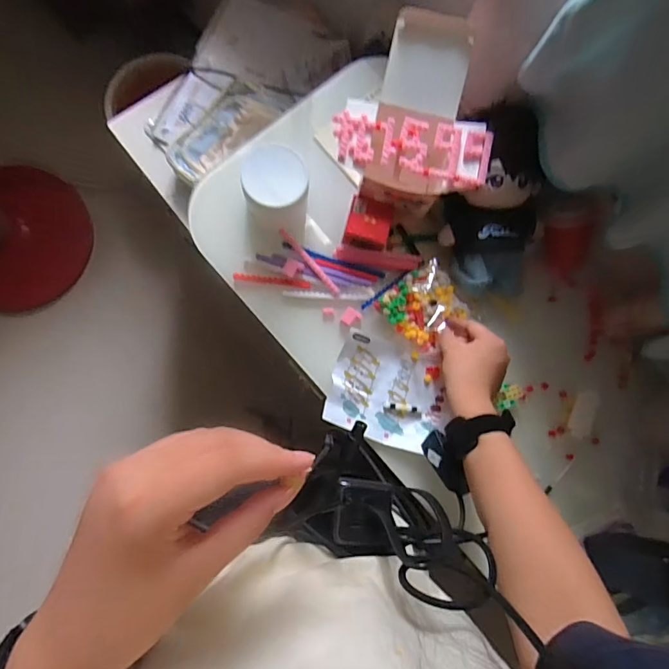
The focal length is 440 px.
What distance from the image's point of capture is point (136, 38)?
1278 millimetres

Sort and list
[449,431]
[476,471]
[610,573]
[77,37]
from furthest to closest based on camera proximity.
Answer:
1. [77,37]
2. [610,573]
3. [449,431]
4. [476,471]

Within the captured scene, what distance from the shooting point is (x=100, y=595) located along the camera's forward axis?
0.578ft

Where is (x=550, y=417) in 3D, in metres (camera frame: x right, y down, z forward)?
(0.277, 0.107, 0.570)

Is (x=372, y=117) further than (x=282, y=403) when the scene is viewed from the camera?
No

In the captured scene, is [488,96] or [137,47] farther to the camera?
[137,47]

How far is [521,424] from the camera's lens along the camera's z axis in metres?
0.572

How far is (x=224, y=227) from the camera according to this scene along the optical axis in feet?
1.851

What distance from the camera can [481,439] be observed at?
433mm

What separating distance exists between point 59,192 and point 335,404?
112.7 centimetres

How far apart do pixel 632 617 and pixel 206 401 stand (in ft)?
4.061

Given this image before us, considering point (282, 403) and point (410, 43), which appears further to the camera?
point (282, 403)

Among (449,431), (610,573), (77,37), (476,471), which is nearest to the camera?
(476,471)

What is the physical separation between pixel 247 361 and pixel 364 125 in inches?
41.58

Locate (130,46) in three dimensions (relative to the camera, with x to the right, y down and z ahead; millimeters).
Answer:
(-592, -837, 1289)

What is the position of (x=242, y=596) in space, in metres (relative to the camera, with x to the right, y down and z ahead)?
(-0.058, 0.166, 0.282)

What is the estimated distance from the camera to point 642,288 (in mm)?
548

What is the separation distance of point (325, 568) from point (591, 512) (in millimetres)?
412

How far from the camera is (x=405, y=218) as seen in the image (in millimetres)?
576

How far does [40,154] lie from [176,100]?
91.8cm

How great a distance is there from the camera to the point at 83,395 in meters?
1.446

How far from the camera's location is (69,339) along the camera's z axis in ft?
4.583

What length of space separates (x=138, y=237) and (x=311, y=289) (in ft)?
3.295
